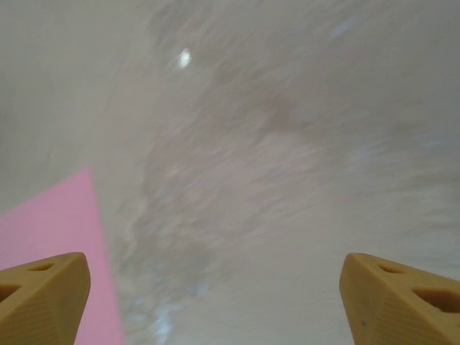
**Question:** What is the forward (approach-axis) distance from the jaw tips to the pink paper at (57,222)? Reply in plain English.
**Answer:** For the fingertips to be even with the pink paper at (57,222), the arm must advance 0.161 metres.

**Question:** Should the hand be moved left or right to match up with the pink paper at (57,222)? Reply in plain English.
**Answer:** The lateral correction needed for the pink paper at (57,222) is to the left.

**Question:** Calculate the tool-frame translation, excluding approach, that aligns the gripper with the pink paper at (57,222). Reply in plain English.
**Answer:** The sideways and vertical offset from the gripper's axis to the pink paper at (57,222) is 0.151 metres to the left and 0.115 metres down.

